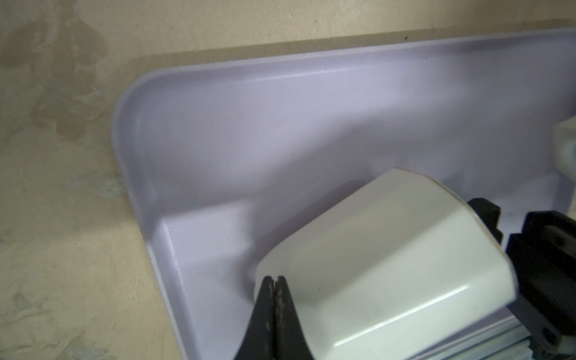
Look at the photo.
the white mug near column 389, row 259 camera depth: 10 centimetres
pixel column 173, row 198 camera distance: 13 centimetres
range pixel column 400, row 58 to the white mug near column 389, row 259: 13 centimetres
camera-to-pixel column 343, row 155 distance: 15 centimetres
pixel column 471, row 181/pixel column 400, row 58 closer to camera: pixel column 400, row 58
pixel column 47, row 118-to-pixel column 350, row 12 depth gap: 2 centimetres
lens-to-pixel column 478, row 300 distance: 10 centimetres
